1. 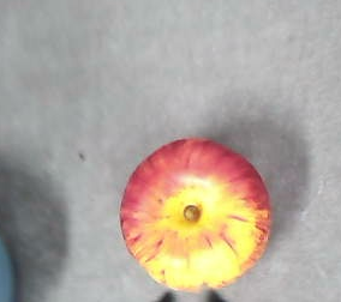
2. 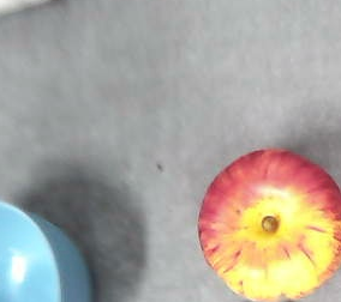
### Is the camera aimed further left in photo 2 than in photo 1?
yes

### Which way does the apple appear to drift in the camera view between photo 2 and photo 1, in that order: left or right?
left

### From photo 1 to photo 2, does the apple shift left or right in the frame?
right

